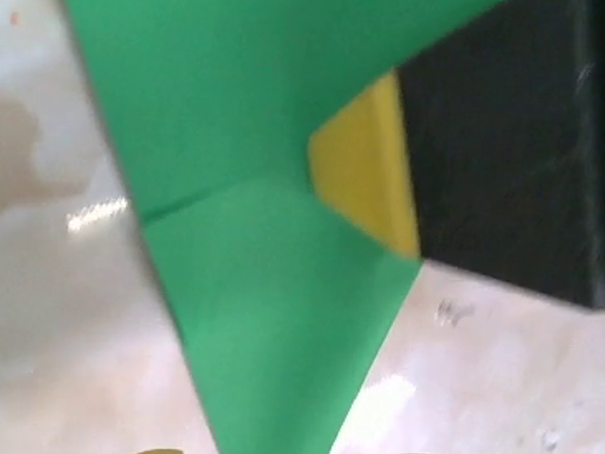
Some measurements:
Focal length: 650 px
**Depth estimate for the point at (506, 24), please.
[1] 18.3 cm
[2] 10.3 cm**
[2] 10.3 cm

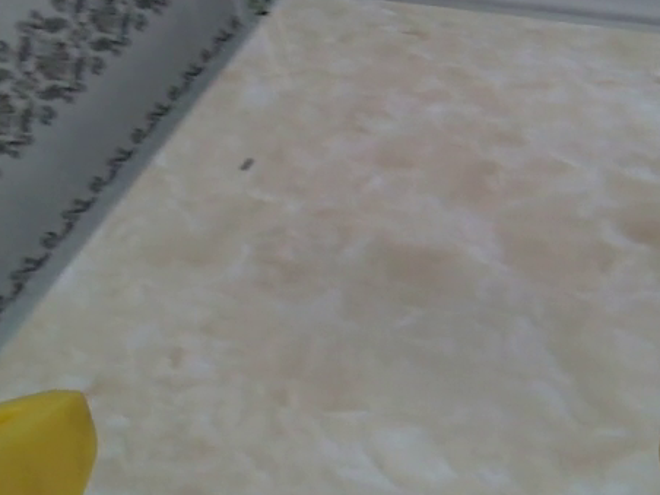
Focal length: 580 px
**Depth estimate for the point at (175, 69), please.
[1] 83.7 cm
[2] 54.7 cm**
[2] 54.7 cm

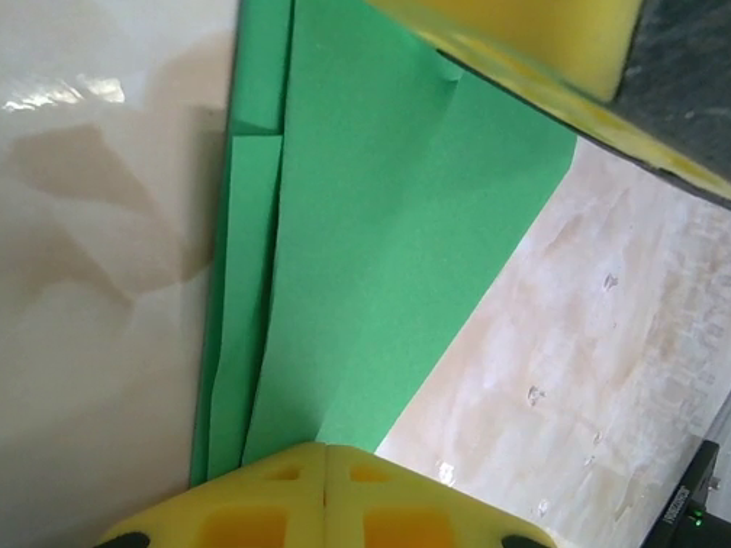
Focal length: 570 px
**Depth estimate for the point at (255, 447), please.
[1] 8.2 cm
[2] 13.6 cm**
[1] 8.2 cm

